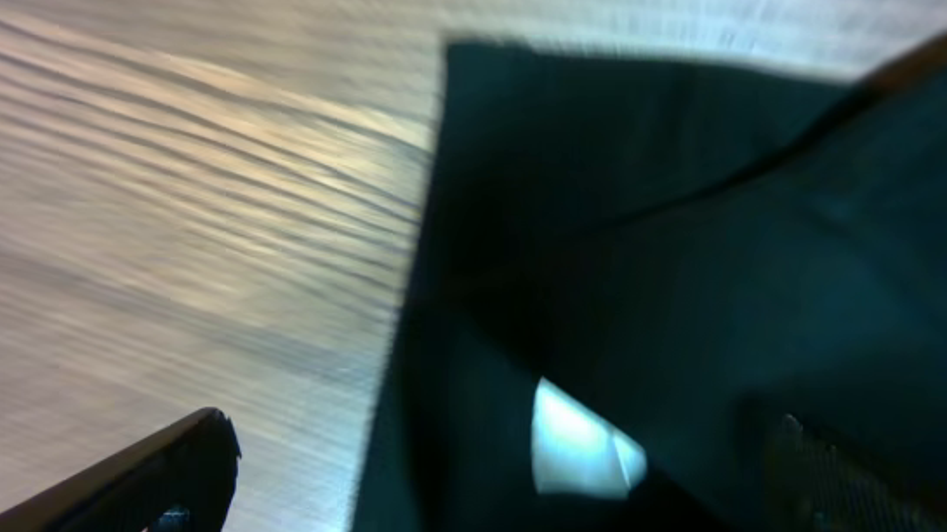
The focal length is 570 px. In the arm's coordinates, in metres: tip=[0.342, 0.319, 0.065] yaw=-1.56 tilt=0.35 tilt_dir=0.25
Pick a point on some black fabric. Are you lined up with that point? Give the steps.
Black fabric: at (737, 246)
Spot straight below the gripper: (520, 330)
Offset right in the image ≈ 0.061 m
Offset up in the image ≈ 0.025 m
Image right, in the arm's axes = (cos(yaw), sin(yaw)) = (cos(-1.56), sin(-1.56)) = (0.011, -1.000)
Image up, in the arm's axes = (-sin(yaw), cos(yaw)) = (1.000, 0.011)
Move = offset right * image right + offset up * image up = 0.061 * (0.011, -1.000) + 0.025 * (1.000, 0.011) = (0.026, -0.061) m
Goal = tip + move = (0.342, 0.319) + (0.026, -0.061) = (0.368, 0.258) m
Length of the move = sqrt(0.026^2 + (-0.061)^2) = 0.066 m
Lined up (within 0.02 m)? 0.066 >= 0.02, so no
